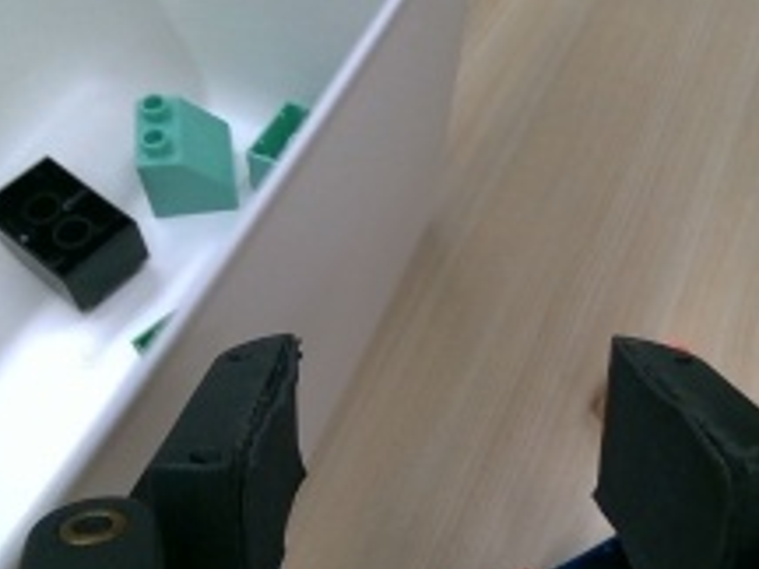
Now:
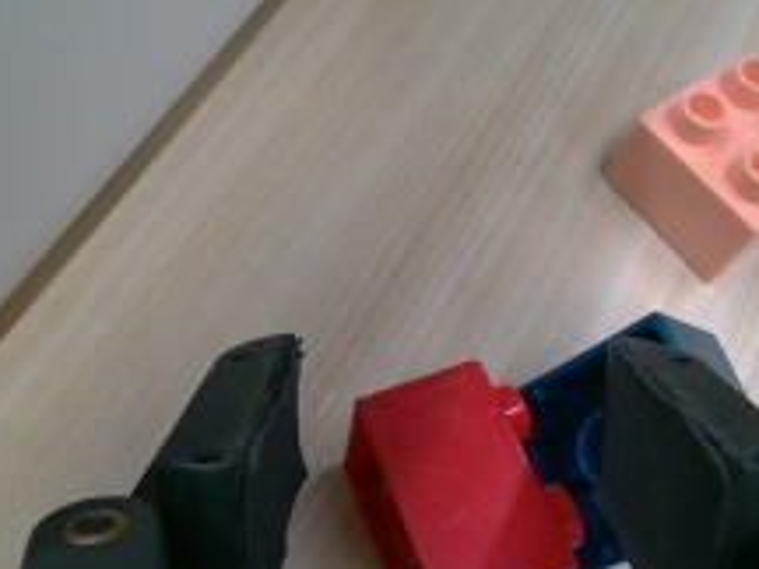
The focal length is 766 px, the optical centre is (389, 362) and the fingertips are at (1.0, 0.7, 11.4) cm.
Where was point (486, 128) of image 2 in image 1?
[517, 386]
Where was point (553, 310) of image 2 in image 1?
[568, 508]
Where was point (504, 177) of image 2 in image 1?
[530, 420]
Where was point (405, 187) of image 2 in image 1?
[471, 434]
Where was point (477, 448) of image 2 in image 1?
out of view
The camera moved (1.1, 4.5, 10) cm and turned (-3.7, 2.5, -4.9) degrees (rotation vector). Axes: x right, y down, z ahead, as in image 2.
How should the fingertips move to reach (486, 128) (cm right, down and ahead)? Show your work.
Same point in image 1: (517, 386)
Lens distortion: small
Corrected for the turn = (517, 386) rotated by (3.7, -2.5, 4.9) degrees = (482, 346)
Disparity in y = 346 - 128 = 218 px
Pixels from centre = 346 - 362 = -16 px
Depth = (focal length * move down - pixels from centre * move ahead) / disparity = (766 * 4.5 - (-16) * 10) / 218 = (3447 - (-160)) / 218 = 3607 / 218 = 16.5 cm
Right of the camera = (x - centre x) * depth / focal length = (486 - 389) * 16.5 / 766 = 2.1 cm
Down from the camera = (y - centre y) * depth / focal length = (128 - 362) * 16.5 / 766 = -5.0 cm
Offset = (right, down, depth) - fingertips = (2.1, -5.0, 16.5) - (1.0, 0.7, 11.4) = (1.1, -5.7, 5.1) cm
Is that point where the fingertips would close? no
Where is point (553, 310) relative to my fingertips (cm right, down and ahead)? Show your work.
Same point in image 1: (568, 508)
Lens distortion: small
Corrected for the turn = (568, 508) rotated by (3.7, -2.5, 4.9) degrees = (521, 469)
Disparity in y = 469 - 310 = 159 px
Pixels from centre = 469 - 362 = 107 px
Depth = (focal length * move down - pixels from centre * move ahead) / disparity = (766 * 4.5 - 107 * 10) / 159 = (3447 - 1070) / 159 = 2377 / 159 = 14.9 cm
Right of the camera = (x - centre x) * depth / focal length = (553 - 389) * 14.9 / 766 = 3.2 cm
Down from the camera = (y - centre y) * depth / focal length = (310 - 362) * 14.9 / 766 = -1.0 cm
Offset = (right, down, depth) - fingertips = (3.2, -1.0, 14.9) - (1.0, 0.7, 11.4) = (2.2, -1.7, 3.5) cm
Is that point where the fingertips would close? no
